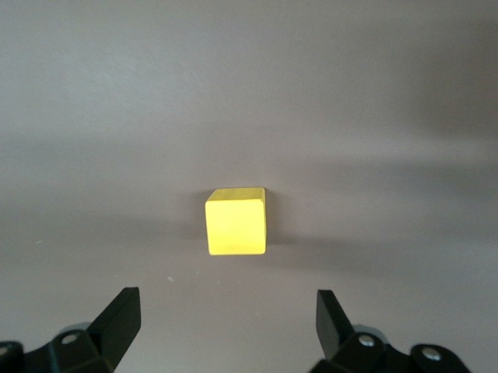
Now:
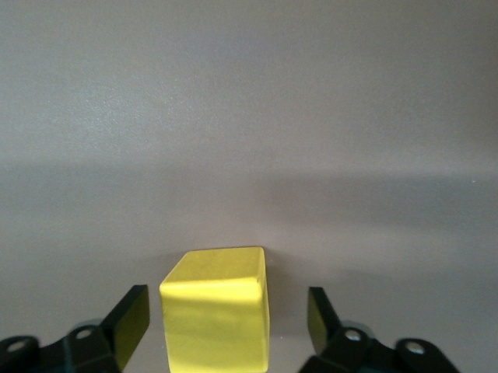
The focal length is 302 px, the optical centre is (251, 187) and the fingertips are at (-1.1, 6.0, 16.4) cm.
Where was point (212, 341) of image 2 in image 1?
[234, 234]
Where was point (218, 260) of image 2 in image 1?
[237, 192]
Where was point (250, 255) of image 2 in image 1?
[256, 190]
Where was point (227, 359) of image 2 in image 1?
[242, 244]
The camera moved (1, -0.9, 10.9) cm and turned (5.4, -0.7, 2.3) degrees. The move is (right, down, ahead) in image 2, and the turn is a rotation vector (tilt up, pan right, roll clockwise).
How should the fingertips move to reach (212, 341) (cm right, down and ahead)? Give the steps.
Match in image 1: (234, 234)
Lens distortion: small
Corrected for the turn = (234, 234) rotated by (-5.4, 0.7, -2.3) degrees = (240, 264)
Parallax in y = 264 - 341 = -77 px
Pixels from centre = 264 - 187 = 77 px
Depth = (focal length * move down - pixels from centre * move ahead) / parallax = (302 * (-0.9) - 77 * 10.9) / (-77) = (-271.8 - 839.3) / (-77) = -1111.1 / (-77) = 14.4 cm
Right of the camera = (x - centre x) * depth / focal length = (212 - 251) * 14.4 / 302 = -1.9 cm
Down from the camera = (y - centre y) * depth / focal length = (341 - 187) * 14.4 / 302 = 7.3 cm
Offset = (right, down, depth) - fingertips = (-1.9, 7.3, 14.4) - (-1.1, 6.0, 16.4) = (-0.8, 1.3, -2.0) cm
Would the fingertips close on that exact spot? maybe
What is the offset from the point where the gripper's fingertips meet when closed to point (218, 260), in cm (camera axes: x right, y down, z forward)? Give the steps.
Match in image 1: (237, 192)
Lens distortion: small
Corrected for the turn = (237, 192) rotated by (-5.4, 0.7, -2.3) degrees = (241, 221)
Parallax in y = 221 - 260 = -39 px
Pixels from centre = 221 - 187 = 34 px
Depth = (focal length * move down - pixels from centre * move ahead) / parallax = (302 * (-0.9) - 34 * 10.9) / (-39) = (-271.8 - 370.6) / (-39) = -642.4 / (-39) = 16.5 cm
Right of the camera = (x - centre x) * depth / focal length = (218 - 251) * 16.5 / 302 = -1.8 cm
Down from the camera = (y - centre y) * depth / focal length = (260 - 187) * 16.5 / 302 = 4.0 cm
Offset = (right, down, depth) - fingertips = (-1.8, 4.0, 16.5) - (-1.1, 6.0, 16.4) = (-0.7, -2.0, 0.1) cm
Would the fingertips close on that exact spot? no
